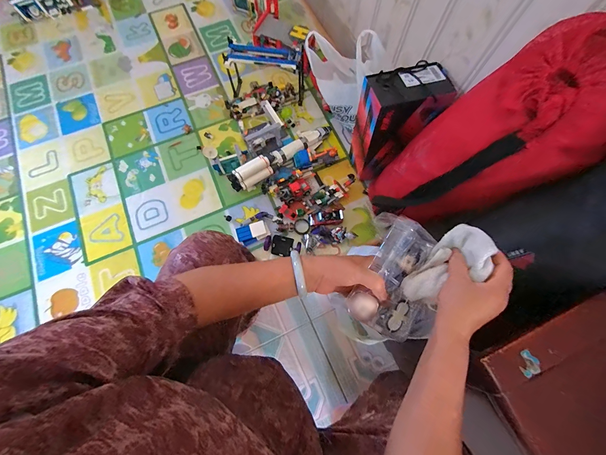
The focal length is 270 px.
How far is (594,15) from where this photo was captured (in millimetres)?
347

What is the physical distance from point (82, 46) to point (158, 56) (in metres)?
0.34

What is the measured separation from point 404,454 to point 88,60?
5.365 ft

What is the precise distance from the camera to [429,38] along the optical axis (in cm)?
73.6

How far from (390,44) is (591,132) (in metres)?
0.71

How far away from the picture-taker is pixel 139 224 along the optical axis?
0.91 meters

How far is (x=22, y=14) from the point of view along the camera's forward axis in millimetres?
1123

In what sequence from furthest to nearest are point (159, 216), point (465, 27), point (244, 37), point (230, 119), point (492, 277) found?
point (244, 37) > point (230, 119) > point (159, 216) > point (465, 27) > point (492, 277)

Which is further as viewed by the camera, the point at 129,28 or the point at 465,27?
the point at 129,28

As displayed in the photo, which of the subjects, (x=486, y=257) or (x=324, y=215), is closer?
(x=486, y=257)

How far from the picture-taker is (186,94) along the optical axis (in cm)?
108.2

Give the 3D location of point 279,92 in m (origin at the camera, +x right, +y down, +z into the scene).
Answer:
(-0.092, -0.535, 1.063)

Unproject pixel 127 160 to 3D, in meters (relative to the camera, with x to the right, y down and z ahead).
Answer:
(-0.647, -0.247, 0.987)

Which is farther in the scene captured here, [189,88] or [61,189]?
[189,88]

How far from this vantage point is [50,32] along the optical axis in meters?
1.15

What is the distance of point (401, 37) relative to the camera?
82.3cm

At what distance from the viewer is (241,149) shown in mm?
1006

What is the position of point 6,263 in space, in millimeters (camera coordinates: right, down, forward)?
(-975, 118, 882)

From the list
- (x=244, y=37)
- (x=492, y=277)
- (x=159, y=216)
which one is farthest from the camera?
(x=244, y=37)

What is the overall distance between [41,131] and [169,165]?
1.902 ft

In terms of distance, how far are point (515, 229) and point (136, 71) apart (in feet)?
4.58

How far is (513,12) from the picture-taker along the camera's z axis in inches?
20.82

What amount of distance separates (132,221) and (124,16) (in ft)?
3.08
